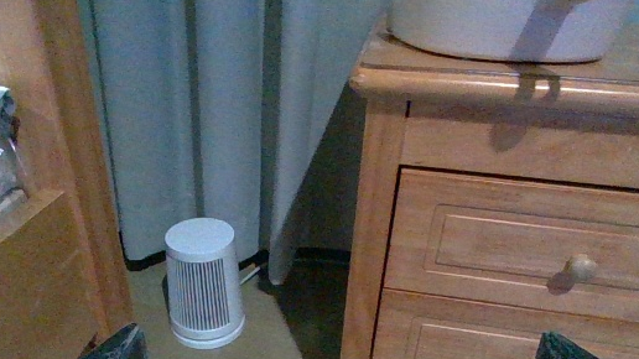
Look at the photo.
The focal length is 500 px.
Input: Annotating this image, I draw a line starting at the gripper and ending at the pale handle located at <578, 266>. Does it head right or left?
Output: right
Input: Does moving the pale handle located at <578, 266> to the image centre require decreasing its x-coordinate?
Output: yes
